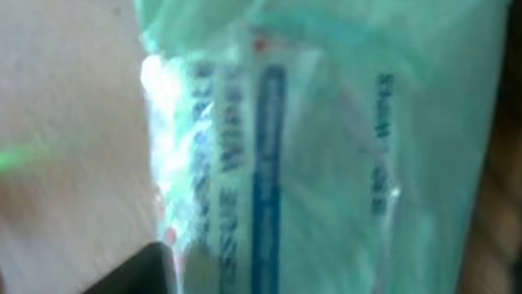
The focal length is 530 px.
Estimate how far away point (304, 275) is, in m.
0.082
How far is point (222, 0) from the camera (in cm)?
8.9
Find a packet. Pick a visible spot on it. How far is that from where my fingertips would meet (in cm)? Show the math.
Where the fingertips would meet: pixel (337, 274), depth ~ 9.5 cm
Packet: pixel (322, 38), depth ~ 7.9 cm
Forward = object depth - fingertip depth = 7.9 - 9.5 = -1.6 cm
Right of the fingertips ~ -0.2 cm
Down from the fingertips ~ -4.1 cm
Straight-line distance = sqrt(forward**2 + right**2 + down**2) = sqrt((-1.6)**2 + (-0.2)**2 + (-4.1)**2) = 4.4 cm
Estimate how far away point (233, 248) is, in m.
0.082
